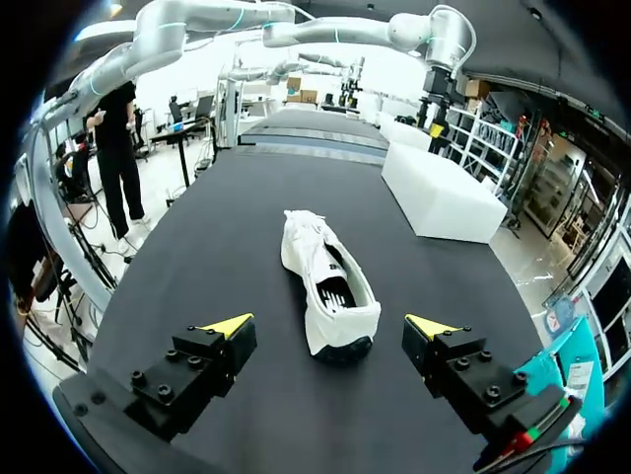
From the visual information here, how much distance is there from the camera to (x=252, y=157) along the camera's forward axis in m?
0.76

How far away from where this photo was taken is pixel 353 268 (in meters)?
0.28

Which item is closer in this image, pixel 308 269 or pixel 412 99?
pixel 308 269

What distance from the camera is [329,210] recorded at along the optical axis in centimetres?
52.9

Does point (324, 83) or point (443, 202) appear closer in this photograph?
point (443, 202)

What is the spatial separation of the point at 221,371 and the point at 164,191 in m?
2.78

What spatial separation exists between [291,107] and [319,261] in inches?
172.46

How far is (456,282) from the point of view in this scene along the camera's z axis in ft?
1.31

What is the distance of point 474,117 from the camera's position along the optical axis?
8.758ft

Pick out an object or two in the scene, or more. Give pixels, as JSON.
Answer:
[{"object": "shoe", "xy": [327, 286]}]

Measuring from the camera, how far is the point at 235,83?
1334 mm

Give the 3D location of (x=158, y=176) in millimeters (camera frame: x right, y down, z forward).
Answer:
(-2550, -989, 2166)

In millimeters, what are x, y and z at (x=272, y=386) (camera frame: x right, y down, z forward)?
(-74, 185, 214)

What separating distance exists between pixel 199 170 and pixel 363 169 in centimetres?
165.6

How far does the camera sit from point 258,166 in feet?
2.28

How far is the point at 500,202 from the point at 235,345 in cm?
70.9

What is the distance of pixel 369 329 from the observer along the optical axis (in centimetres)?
21.2

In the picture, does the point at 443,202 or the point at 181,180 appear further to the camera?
the point at 181,180
